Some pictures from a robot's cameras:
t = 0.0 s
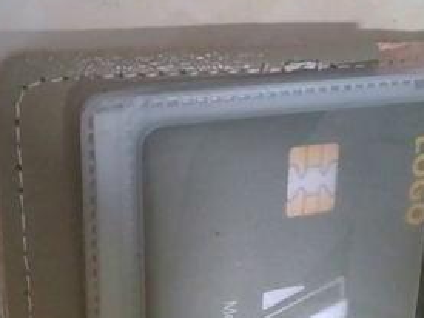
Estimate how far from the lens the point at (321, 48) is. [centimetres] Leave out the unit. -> 9.7
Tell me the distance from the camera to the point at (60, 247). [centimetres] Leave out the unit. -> 8.1
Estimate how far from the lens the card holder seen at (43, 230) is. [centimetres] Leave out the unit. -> 7.9
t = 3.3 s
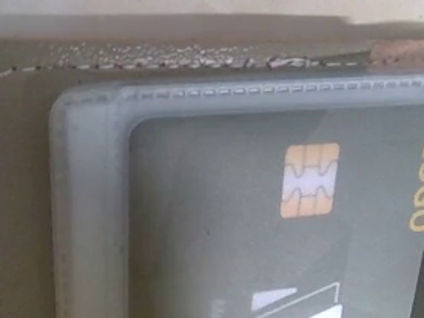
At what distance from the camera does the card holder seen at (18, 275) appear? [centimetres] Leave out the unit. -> 7.9
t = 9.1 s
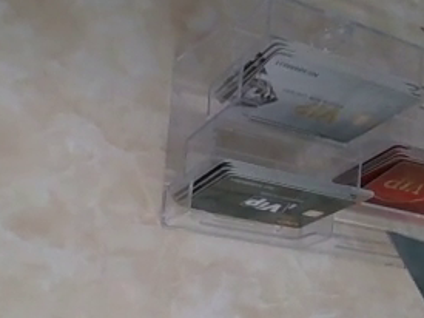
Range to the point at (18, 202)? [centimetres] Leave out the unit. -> 30.7
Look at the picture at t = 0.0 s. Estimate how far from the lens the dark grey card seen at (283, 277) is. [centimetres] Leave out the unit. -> 9.5
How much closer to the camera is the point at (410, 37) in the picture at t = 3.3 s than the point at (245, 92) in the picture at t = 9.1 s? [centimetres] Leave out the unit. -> 20.7
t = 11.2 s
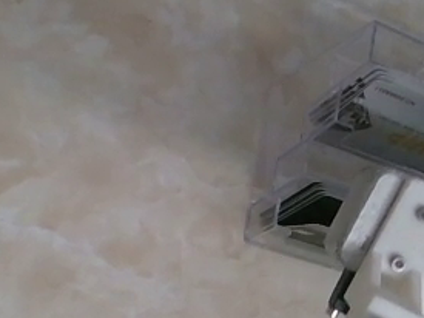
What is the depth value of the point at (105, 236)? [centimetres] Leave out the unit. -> 32.3
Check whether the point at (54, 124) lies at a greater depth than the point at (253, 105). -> No.
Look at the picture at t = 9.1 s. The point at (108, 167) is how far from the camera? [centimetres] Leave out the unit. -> 33.8
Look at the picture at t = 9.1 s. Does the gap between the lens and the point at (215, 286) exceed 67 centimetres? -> No.
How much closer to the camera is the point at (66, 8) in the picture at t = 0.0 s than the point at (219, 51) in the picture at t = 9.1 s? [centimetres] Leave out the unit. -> 31.7
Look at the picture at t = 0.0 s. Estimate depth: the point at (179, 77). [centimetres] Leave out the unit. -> 8.3
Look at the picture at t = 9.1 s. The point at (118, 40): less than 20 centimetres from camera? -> No.
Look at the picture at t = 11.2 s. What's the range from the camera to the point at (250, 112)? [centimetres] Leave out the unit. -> 38.4
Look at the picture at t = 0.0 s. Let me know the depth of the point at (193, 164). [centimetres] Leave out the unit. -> 8.5
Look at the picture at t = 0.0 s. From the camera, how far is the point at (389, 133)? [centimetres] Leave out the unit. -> 9.8
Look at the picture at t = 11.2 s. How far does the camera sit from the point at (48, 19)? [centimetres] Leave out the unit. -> 33.7
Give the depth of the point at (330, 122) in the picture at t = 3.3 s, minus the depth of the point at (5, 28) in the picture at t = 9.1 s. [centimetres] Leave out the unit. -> -23.3
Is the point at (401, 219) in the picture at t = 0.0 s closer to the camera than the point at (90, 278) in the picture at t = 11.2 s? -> Yes.
